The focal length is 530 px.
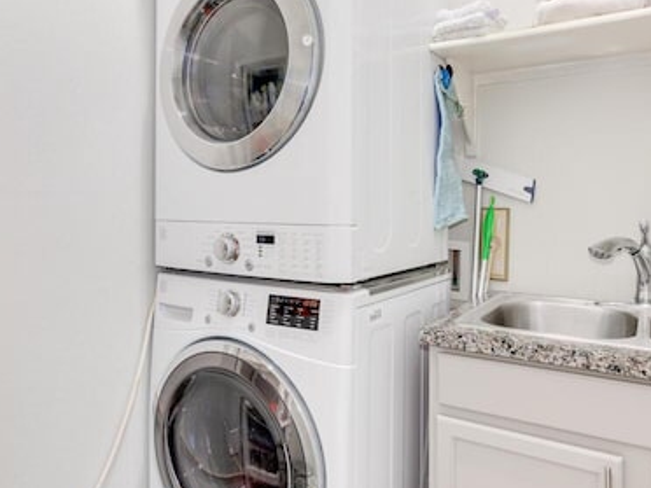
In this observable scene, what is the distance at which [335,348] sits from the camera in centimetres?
128

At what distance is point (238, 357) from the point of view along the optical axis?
56.2 inches

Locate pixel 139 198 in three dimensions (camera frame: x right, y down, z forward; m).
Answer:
(-0.59, -0.15, 1.65)

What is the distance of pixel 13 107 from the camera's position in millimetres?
1315

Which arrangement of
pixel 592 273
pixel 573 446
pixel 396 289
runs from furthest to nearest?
pixel 592 273 > pixel 396 289 > pixel 573 446

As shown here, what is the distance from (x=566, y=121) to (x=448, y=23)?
1.83ft

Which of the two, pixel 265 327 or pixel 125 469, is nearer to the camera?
pixel 265 327

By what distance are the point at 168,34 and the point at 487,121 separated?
1.18 meters

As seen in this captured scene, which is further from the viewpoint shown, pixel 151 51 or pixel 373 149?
pixel 151 51

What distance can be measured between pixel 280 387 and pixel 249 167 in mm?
577

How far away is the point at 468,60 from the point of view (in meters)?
1.81

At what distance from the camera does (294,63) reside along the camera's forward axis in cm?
131

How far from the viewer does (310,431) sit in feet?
4.28

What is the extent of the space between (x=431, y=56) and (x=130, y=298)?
4.04 ft

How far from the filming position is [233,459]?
1.57 m

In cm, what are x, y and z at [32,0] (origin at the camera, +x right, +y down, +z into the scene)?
(-77, -64, 133)

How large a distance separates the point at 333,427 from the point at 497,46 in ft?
4.00

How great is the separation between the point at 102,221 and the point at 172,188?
8.8 inches

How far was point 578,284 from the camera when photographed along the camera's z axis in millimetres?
1833

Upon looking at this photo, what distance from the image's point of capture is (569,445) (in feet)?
4.15

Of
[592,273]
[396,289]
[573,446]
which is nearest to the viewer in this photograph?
[573,446]

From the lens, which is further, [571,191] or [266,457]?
[571,191]

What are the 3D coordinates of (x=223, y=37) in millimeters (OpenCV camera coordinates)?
(-306, -617, 1530)
